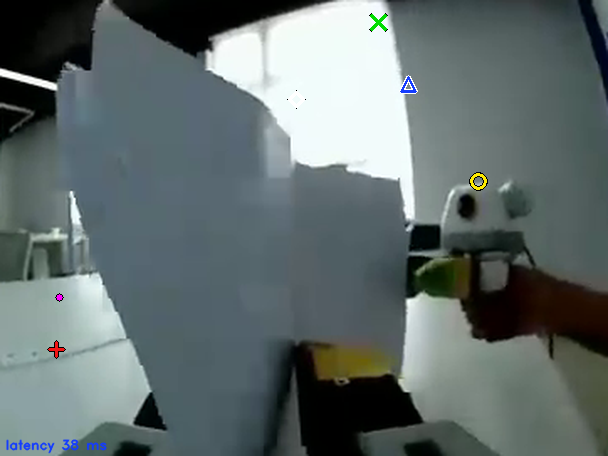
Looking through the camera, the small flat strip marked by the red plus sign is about thirty-nine centimetres away.
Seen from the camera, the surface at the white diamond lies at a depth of two hundred seventy-two centimetres.
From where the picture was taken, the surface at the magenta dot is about sixty-eight centimetres away.
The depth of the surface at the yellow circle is two hundred twenty centimetres.
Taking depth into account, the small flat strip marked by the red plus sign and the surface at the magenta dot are thirty-seven centimetres apart.
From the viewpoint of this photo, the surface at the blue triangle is two hundred thirty-six centimetres away.
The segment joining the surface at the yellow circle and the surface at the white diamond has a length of one hundred fifty-five centimetres.
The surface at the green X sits two hundred forty-one centimetres from the camera.
